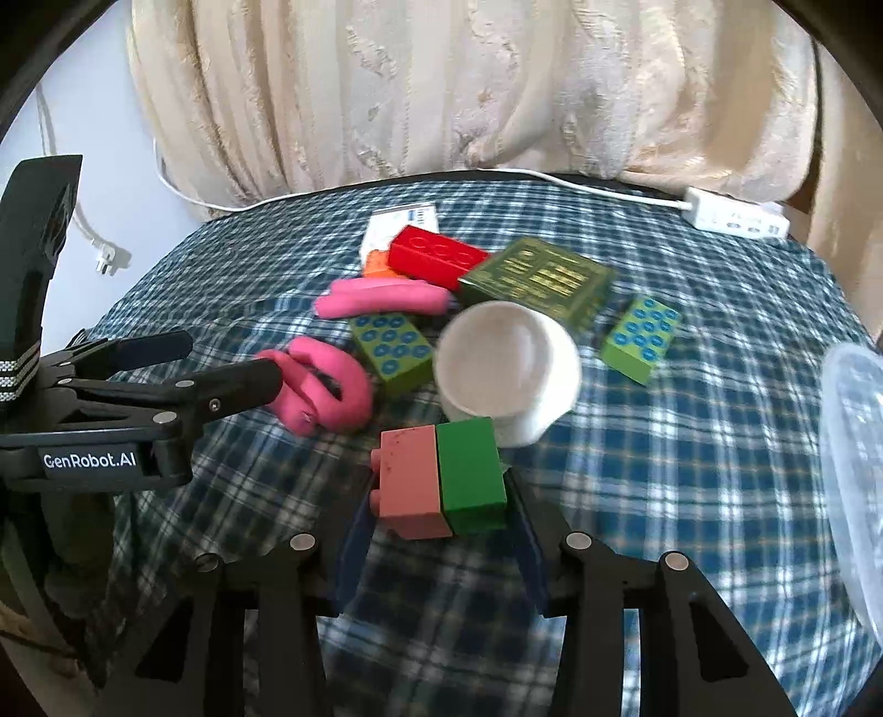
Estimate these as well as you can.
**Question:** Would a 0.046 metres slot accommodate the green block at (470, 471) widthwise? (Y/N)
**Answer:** Y

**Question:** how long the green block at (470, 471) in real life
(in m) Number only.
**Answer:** 0.038

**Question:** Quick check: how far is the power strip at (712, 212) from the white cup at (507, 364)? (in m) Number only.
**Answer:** 0.360

